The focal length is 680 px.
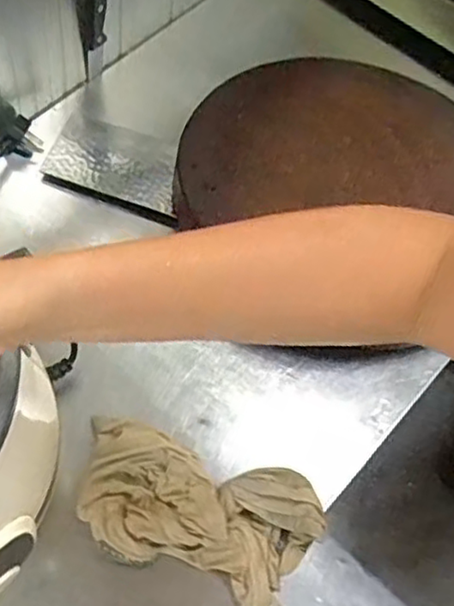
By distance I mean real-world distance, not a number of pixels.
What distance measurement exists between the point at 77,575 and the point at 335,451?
0.26 meters

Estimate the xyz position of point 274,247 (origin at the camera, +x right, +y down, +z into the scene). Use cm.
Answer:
(2.2, -2.6, 33.3)

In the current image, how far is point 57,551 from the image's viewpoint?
54.1cm

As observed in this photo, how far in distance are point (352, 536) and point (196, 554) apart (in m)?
0.88

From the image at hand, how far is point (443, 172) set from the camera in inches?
28.76

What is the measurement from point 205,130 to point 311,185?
0.12 meters

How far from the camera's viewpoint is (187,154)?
680 millimetres

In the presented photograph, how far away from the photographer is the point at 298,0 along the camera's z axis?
0.92m

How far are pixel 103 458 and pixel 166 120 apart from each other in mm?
441

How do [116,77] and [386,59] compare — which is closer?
[116,77]

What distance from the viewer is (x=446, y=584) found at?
52.14 inches

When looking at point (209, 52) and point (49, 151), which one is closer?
point (49, 151)

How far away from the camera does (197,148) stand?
2.223 ft

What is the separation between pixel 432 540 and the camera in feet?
4.43

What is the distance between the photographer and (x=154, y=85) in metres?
0.82

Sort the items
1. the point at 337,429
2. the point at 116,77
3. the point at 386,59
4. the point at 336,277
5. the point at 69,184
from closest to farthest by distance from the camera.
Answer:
the point at 336,277 < the point at 337,429 < the point at 69,184 < the point at 116,77 < the point at 386,59

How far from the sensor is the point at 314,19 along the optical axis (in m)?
0.92

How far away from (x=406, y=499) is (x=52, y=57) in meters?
1.06

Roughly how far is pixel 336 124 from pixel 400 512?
35.63 inches

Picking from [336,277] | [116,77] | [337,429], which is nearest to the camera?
[336,277]

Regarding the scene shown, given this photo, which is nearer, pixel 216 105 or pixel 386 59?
pixel 216 105

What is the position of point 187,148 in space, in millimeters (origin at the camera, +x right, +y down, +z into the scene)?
(-41, -153, 686)

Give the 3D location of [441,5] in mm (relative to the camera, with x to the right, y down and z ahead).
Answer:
(236, -331, 811)
